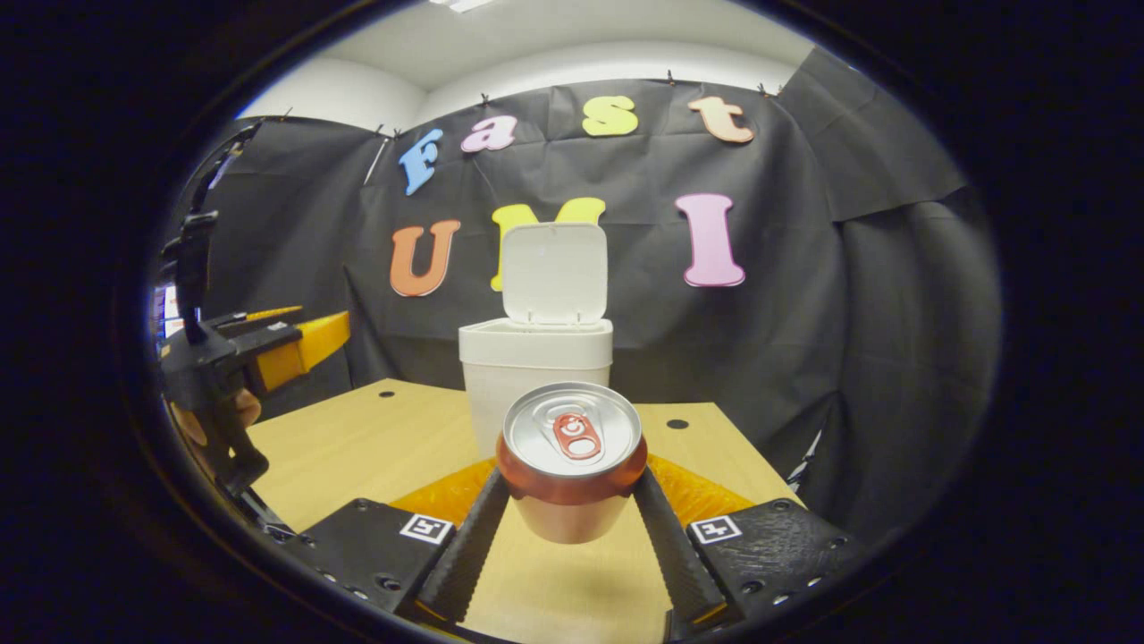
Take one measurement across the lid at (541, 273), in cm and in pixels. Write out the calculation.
True size ≈ 18.5 cm
Edge pixels: (502, 273), (607, 273)
Apparent size = 607 - 502 = 105 px
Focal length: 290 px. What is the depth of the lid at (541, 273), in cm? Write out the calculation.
Depth = focal length · true size / apparent size = 290 · 18.5 / 105 = 51.1 cm
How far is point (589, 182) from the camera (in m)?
0.743
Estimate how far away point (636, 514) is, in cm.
31.9
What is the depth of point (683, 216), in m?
0.676
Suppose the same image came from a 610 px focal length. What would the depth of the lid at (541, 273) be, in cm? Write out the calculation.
Depth = focal length · true size / apparent size = 610 · 18.5 / 105 = 107.5 cm
